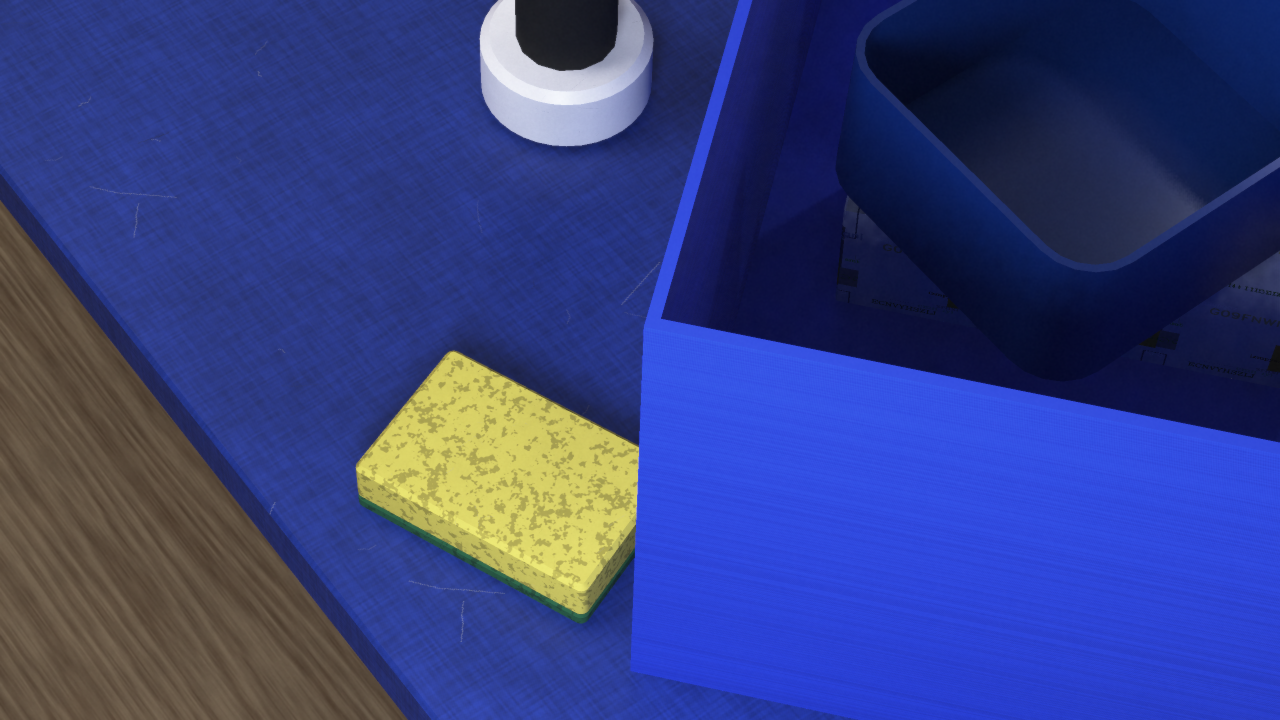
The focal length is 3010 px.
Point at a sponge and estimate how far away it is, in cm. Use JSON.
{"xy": [508, 485], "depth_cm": 116.5}
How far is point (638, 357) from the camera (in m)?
1.236
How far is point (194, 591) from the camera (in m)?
2.257
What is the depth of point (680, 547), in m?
1.071
